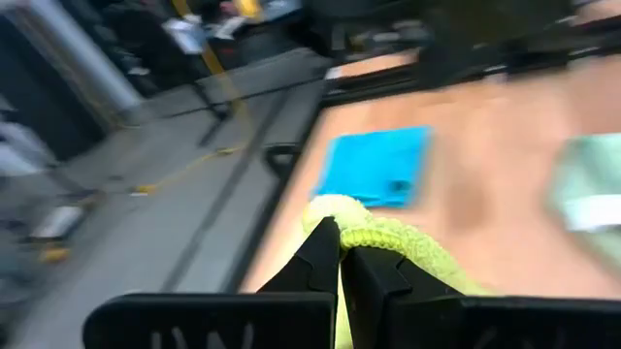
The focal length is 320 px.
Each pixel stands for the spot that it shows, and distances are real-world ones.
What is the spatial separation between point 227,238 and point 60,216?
185.8 cm

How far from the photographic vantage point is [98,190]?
3.003 metres

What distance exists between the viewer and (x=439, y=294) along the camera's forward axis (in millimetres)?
58

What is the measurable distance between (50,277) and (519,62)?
121.49 inches

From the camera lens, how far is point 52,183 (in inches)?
133.12

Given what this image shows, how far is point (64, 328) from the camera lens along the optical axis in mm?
1853

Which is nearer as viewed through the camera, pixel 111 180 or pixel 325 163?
pixel 325 163

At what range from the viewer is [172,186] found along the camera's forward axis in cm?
254.4

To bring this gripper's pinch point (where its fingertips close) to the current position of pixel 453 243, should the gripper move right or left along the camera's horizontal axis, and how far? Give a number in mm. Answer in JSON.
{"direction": "right", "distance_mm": 141}

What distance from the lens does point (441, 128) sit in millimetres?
473

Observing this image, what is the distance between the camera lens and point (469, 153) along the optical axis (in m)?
0.418

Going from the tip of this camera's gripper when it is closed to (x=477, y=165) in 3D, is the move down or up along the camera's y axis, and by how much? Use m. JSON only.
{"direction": "up", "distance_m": 0.035}

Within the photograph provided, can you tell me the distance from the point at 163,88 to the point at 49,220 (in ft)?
7.636

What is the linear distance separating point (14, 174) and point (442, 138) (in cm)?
444.1

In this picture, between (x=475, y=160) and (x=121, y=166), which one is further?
(x=121, y=166)

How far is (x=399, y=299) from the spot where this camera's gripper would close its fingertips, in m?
0.054

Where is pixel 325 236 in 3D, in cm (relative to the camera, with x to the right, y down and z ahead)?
(0.3, 1.6, 8.7)

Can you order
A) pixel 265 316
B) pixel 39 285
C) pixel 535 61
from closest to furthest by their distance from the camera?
pixel 265 316 < pixel 535 61 < pixel 39 285

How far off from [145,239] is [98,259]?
41.5 cm

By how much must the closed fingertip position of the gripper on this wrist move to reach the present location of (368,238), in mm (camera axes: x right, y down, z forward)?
(5, -3, -25)

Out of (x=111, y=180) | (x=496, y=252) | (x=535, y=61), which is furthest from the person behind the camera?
(x=111, y=180)

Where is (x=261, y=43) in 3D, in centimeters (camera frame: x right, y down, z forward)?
(-58.1, -151.0, 351.9)

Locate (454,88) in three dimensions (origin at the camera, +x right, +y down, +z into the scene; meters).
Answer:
(0.239, -0.151, 0.530)

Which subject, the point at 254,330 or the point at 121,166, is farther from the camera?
the point at 121,166

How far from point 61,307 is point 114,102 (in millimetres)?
3079

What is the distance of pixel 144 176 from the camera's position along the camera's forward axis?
9.506 feet

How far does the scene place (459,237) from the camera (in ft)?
1.116
